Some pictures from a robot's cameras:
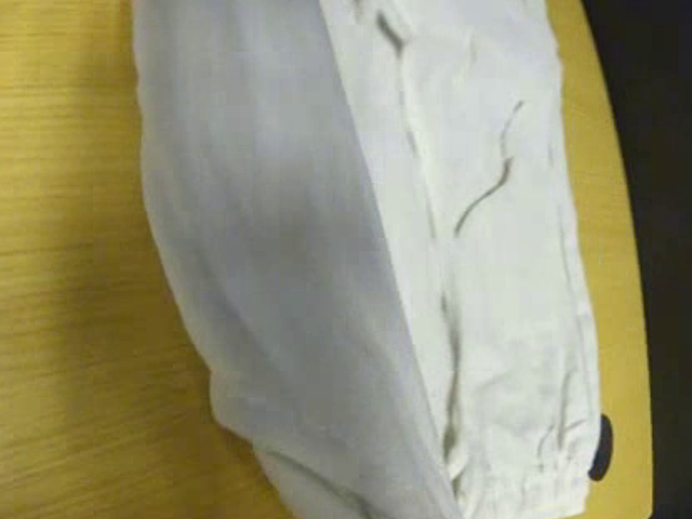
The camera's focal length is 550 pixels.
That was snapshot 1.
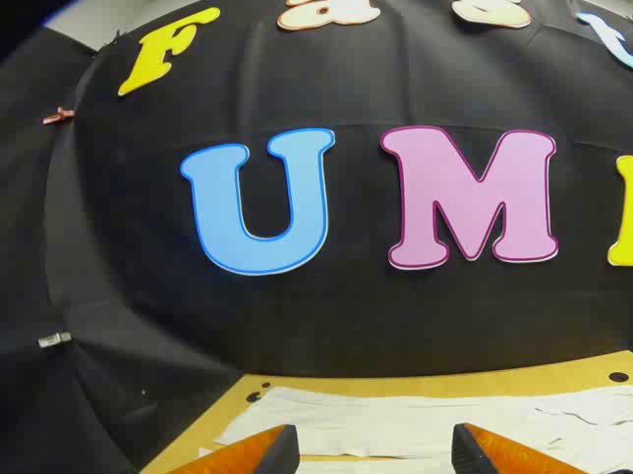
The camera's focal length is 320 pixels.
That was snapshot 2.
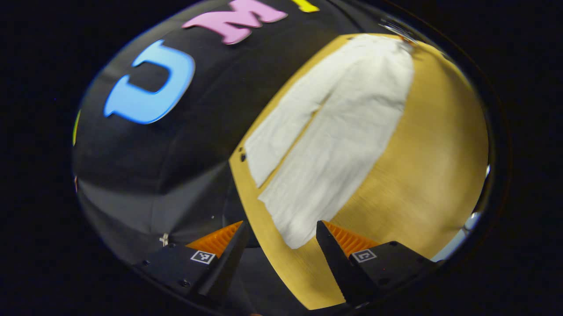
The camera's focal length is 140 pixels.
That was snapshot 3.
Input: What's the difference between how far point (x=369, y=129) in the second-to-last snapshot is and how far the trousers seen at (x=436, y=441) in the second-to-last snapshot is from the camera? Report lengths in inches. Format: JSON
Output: {"result_in": 6.9}
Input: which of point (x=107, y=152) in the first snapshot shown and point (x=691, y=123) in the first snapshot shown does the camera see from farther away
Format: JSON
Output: {"result": "point (x=691, y=123) in the first snapshot shown"}
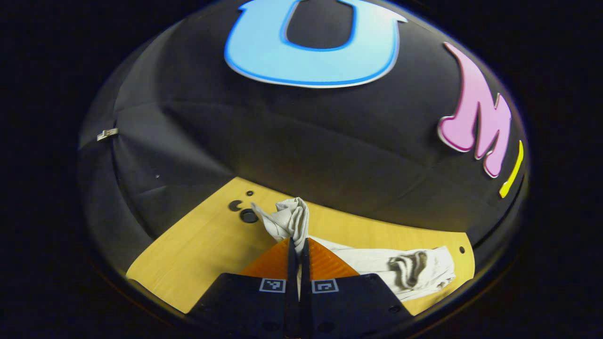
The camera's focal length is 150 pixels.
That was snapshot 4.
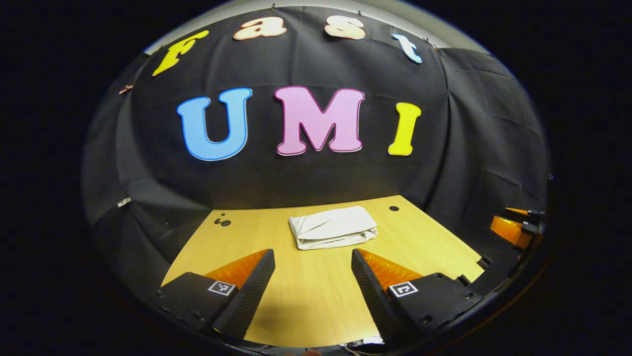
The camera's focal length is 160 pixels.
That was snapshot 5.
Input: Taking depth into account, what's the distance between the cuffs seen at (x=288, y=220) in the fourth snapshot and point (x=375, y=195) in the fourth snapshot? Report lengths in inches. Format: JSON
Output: {"result_in": 8.8}
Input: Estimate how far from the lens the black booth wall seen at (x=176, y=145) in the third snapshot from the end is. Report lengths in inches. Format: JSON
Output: {"result_in": 15.3}
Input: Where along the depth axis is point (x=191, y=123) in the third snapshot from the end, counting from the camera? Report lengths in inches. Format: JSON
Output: {"result_in": 15.1}
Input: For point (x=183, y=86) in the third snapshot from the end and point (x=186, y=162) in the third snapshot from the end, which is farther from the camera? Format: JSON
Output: {"result": "point (x=186, y=162) in the third snapshot from the end"}
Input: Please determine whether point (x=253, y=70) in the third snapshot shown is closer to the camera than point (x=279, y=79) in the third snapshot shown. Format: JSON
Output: {"result": true}
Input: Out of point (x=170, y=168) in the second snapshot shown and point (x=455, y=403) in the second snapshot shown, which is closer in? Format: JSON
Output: {"result": "point (x=455, y=403) in the second snapshot shown"}
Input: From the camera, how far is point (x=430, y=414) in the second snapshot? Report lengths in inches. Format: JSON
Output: {"result_in": 18.8}
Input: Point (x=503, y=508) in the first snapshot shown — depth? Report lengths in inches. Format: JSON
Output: {"result_in": 8.6}
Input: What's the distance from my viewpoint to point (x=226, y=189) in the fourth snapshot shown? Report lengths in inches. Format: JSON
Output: {"result_in": 15.3}
